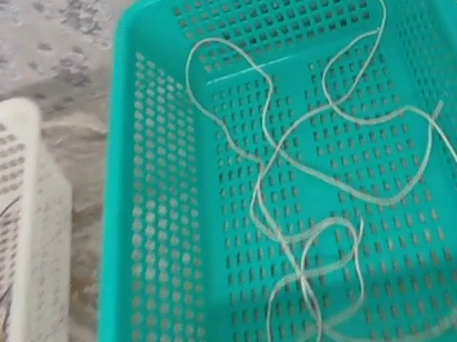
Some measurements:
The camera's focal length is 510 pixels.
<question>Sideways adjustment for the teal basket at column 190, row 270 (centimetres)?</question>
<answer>Left by 3.8 centimetres</answer>
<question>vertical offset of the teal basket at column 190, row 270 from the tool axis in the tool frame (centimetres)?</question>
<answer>Down by 19.2 centimetres</answer>
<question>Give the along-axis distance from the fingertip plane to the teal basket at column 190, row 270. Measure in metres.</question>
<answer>Roughly 0.232 metres</answer>
